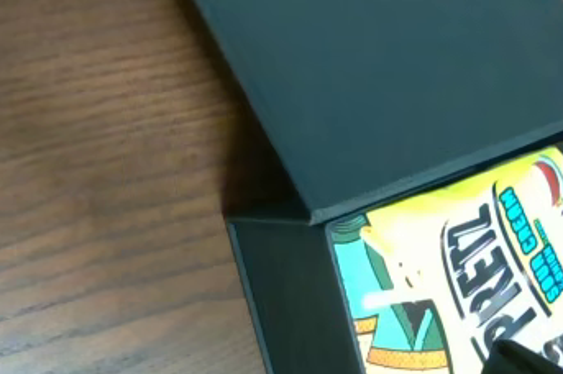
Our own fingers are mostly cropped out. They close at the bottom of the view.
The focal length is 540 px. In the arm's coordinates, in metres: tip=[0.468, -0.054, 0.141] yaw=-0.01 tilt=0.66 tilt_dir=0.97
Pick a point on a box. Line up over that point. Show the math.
Box: pixel (421, 68)
Where the gripper would land: (92, 278)
Offset right in the image ≈ 0.122 m
Offset up in the image ≈ 0.091 m
Image right, in the arm's axes = (cos(yaw), sin(yaw)) = (cos(-0.01), sin(-0.01)) = (1.000, -0.010)
Image up, in the arm's axes = (-sin(yaw), cos(yaw)) = (0.010, 1.000)
Move = offset right * image right + offset up * image up = 0.122 * (1.000, -0.010) + 0.091 * (0.010, 1.000) = (0.123, 0.090) m
New position = tip + move = (0.468, -0.054) + (0.123, 0.090) = (0.591, 0.036) m
Distance to move = sqrt(0.123^2 + 0.090^2) = 0.152 m
Lined up to begin with (within 0.02 m)? 0.152 >= 0.02, so no
